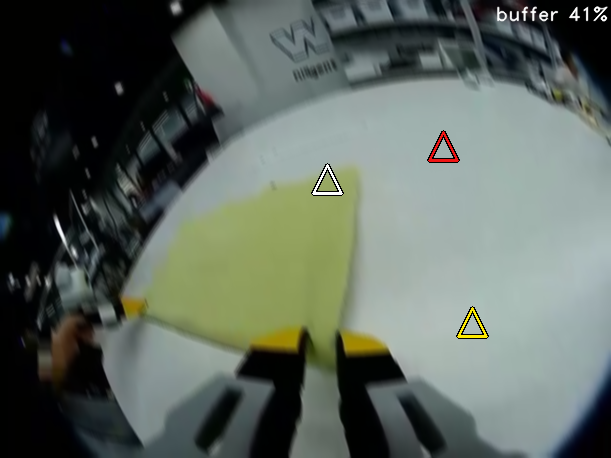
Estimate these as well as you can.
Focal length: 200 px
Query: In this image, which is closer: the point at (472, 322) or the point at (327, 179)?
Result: Closer: the point at (472, 322)
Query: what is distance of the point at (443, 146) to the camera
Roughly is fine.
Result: I'd estimate 8 inches.
